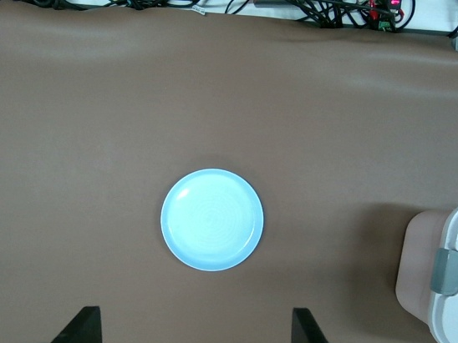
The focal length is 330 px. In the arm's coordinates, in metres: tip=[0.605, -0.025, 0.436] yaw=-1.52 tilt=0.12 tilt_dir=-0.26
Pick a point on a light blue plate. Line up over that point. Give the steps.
Light blue plate: at (212, 216)
Where the gripper would land: (203, 243)
Error right in the picture ≈ 0.018 m
Error up in the picture ≈ 0.050 m
Picture right, in the arm's axes = (cos(yaw), sin(yaw)) = (cos(-1.52), sin(-1.52)) = (0.051, -0.999)
Picture up, in the arm's axes = (-sin(yaw), cos(yaw)) = (0.999, 0.051)
Move = error right · picture right + error up · picture up = 0.018 · (0.051, -0.999) + 0.050 · (0.999, 0.051) = (0.051, -0.015) m
Target = tip + move = (0.605, -0.025) + (0.051, -0.015) = (0.656, -0.040) m
Distance to move = √(0.051² + (-0.015)²) = 0.053 m
Already lined up (within 0.02 m)? 0.053 ≥ 0.02, so no
